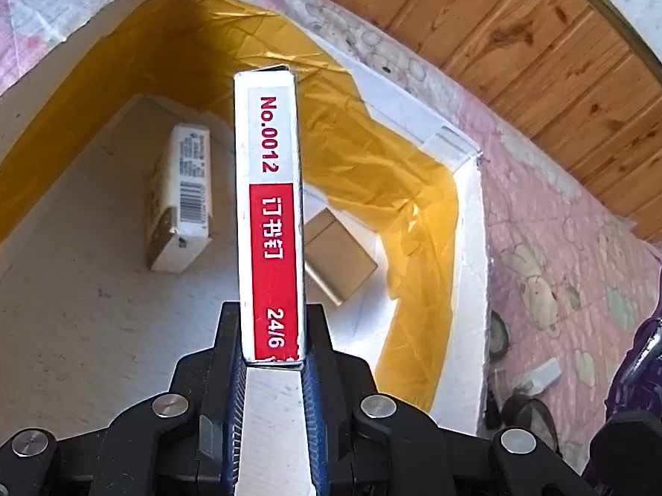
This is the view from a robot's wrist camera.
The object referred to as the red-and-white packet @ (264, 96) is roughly 2.6 in long.
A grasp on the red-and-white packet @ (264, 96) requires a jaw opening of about 0.6 in.
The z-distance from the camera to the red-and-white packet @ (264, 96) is 4.1 in.
